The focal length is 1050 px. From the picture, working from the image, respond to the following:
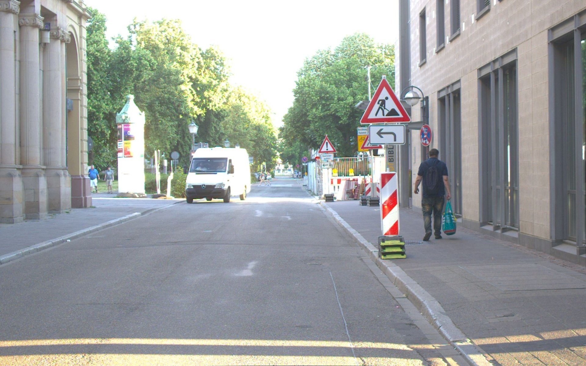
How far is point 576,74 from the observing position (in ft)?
51.6

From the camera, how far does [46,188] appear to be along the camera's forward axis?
30256 millimetres

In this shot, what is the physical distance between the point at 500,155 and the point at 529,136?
3.62 metres

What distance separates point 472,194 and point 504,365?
15.8 metres

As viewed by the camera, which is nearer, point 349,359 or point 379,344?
point 349,359

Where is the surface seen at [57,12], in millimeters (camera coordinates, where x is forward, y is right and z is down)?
(32664, -7282, -5175)

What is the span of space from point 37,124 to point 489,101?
564 inches

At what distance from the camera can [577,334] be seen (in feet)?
30.5

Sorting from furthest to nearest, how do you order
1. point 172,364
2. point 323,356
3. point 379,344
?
point 379,344
point 323,356
point 172,364

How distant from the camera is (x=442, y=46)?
1121 inches

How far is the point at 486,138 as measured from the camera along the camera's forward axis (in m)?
22.0

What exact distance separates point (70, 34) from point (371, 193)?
18.8 metres

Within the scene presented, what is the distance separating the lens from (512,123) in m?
19.9

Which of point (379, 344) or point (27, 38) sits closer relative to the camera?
point (379, 344)

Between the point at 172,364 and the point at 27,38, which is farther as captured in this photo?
the point at 27,38

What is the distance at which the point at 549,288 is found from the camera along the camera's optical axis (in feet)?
39.3

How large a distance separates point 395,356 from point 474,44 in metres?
15.7

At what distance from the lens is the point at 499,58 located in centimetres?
2036

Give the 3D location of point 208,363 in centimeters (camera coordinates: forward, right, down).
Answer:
(832, -65, 146)

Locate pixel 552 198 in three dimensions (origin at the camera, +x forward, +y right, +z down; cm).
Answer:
(1631, 408, 30)

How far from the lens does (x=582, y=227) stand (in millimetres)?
15736

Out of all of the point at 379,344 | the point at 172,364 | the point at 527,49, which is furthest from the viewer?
the point at 527,49

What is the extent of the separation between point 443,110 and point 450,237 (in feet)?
27.3
